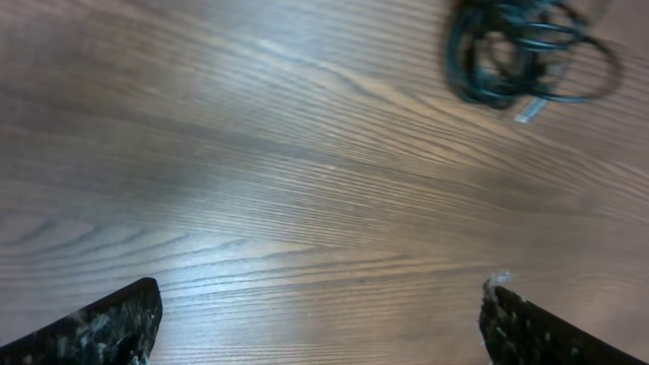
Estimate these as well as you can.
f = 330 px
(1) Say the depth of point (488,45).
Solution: 31 cm.
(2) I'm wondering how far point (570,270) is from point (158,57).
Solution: 58 cm.
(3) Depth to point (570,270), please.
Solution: 48 cm.
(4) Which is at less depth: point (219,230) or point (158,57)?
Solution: Point (158,57).
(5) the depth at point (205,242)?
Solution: 28 cm.
